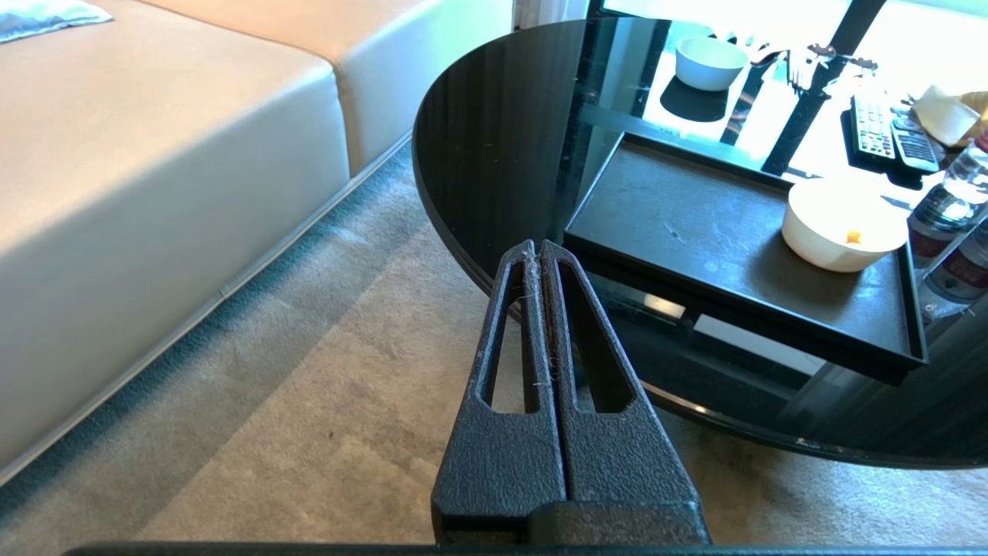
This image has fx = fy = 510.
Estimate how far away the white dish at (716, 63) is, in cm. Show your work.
Real size ≈ 11.6 cm
Edge pixels: (676, 62), (745, 65)
Apparent size = √((745 - 676)² + (65 - 62)²) = 69 px
Depth = focal length × real size / apparent size = 510 × 11.6 / 69 = 85.7 cm
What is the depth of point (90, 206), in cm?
59.1
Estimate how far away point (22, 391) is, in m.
0.610
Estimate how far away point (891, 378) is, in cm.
45.9
